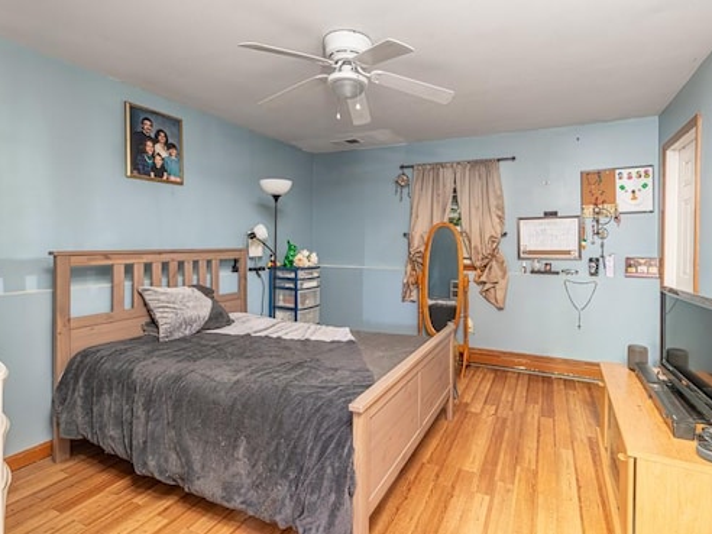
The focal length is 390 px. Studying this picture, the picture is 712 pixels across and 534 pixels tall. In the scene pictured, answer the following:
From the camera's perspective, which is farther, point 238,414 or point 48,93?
point 48,93

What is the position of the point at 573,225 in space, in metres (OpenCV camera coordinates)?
(2.12, -0.41, 3.55)

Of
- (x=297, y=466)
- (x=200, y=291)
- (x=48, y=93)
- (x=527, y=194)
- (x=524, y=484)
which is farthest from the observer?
(x=527, y=194)

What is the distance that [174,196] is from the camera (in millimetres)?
3253

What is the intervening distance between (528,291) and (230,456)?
10.2ft

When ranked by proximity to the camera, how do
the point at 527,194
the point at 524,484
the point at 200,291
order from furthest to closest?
1. the point at 527,194
2. the point at 200,291
3. the point at 524,484

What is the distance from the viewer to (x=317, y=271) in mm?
4212

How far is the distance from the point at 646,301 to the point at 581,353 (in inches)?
29.6

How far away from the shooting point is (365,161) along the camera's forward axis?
15.2ft

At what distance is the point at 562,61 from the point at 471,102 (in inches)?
31.6

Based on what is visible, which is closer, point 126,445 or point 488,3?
point 488,3

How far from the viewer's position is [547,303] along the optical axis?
3.71 meters

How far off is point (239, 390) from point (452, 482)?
126 centimetres

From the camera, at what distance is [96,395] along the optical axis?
2299 millimetres

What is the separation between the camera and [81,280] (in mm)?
2663

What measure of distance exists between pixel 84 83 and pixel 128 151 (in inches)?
18.4

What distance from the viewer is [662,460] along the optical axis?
4.44ft

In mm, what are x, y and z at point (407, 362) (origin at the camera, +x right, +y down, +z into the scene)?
(287, 512, 2092)

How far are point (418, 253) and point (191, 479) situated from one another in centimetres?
298

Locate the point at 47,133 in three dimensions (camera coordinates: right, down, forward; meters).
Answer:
(-1.86, -0.81, 2.48)

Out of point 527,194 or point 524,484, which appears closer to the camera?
point 524,484

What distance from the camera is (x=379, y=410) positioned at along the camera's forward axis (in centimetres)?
172

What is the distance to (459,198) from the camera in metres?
4.01
